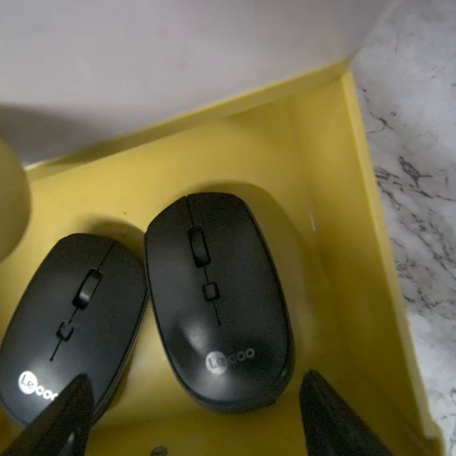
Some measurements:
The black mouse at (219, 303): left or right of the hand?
right
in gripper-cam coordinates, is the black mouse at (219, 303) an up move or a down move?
up
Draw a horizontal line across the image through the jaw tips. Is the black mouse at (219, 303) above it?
yes
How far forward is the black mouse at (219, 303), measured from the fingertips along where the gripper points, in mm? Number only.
31
